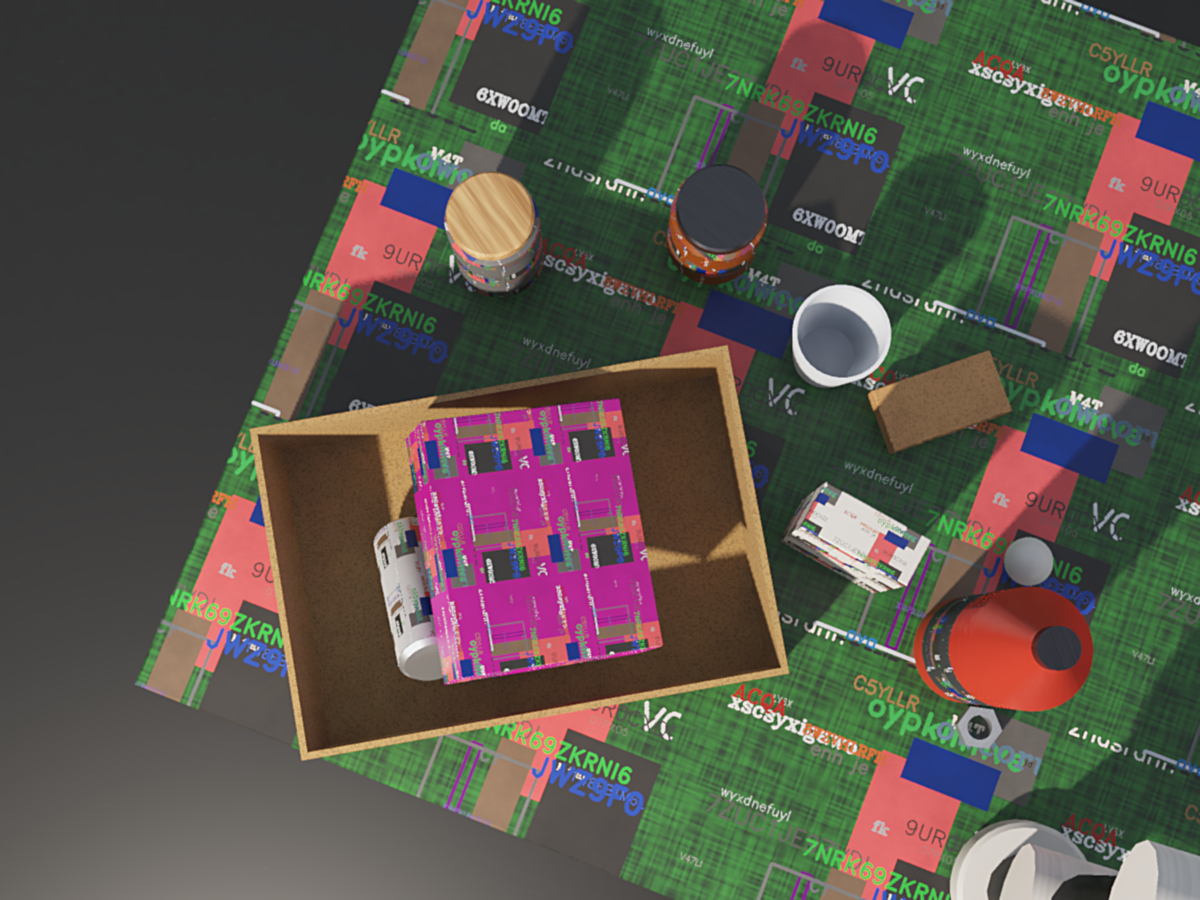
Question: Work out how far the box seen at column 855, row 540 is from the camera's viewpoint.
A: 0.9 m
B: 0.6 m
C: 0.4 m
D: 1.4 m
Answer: D: 1.4 m

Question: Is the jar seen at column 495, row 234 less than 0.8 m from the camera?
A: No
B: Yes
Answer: A: No

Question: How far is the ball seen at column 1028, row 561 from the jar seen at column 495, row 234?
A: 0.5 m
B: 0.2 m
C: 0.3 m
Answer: A: 0.5 m

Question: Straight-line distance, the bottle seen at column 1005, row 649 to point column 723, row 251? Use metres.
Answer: 0.4 m.

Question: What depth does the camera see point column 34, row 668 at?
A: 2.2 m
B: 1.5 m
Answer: A: 2.2 m

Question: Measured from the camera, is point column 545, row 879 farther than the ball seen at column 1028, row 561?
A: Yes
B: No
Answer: A: Yes

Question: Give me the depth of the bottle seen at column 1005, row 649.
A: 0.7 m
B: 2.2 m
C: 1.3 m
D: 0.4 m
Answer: C: 1.3 m

